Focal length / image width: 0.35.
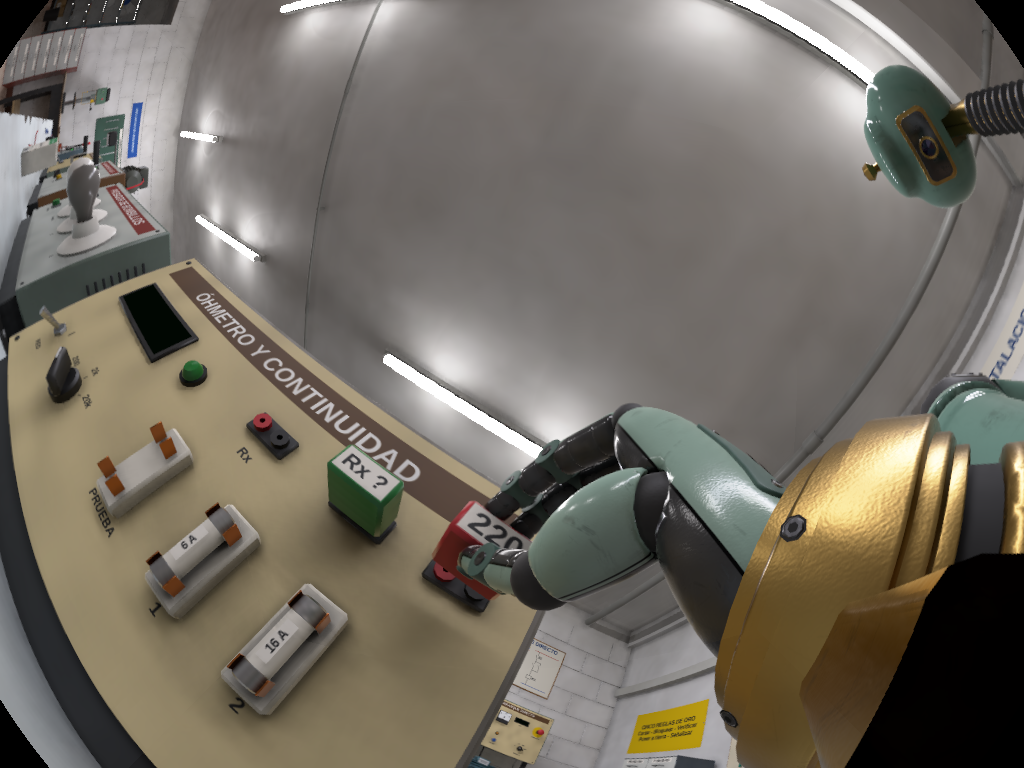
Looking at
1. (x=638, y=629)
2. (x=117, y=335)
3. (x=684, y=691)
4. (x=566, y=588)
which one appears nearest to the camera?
(x=566, y=588)

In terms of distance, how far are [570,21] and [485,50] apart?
432mm

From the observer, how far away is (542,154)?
1381 mm

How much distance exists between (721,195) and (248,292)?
3673 millimetres

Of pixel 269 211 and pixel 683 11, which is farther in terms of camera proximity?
pixel 269 211

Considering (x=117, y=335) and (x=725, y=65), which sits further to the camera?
(x=725, y=65)

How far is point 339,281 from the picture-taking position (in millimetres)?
2165

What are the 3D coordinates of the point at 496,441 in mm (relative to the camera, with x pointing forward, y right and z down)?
(2189, -94, 350)

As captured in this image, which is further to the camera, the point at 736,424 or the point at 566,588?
the point at 736,424

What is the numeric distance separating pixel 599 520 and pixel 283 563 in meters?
0.161

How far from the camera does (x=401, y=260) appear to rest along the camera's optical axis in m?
1.906

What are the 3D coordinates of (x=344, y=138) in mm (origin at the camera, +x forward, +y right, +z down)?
(1688, -1019, -1494)

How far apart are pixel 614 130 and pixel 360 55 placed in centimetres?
156.7

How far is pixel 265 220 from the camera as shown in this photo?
2240 mm

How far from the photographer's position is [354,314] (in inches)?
87.77

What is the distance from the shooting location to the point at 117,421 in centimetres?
13.6

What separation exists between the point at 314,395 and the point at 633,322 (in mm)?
1523

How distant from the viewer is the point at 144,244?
29.4 cm

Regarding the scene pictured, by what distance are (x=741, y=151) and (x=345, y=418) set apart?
1.633 metres

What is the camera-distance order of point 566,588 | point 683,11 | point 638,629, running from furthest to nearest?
1. point 638,629
2. point 683,11
3. point 566,588

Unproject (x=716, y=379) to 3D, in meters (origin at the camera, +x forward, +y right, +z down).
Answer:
(1.501, 0.950, -0.021)

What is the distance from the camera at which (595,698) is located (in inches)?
79.74

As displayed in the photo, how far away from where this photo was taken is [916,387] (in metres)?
0.998
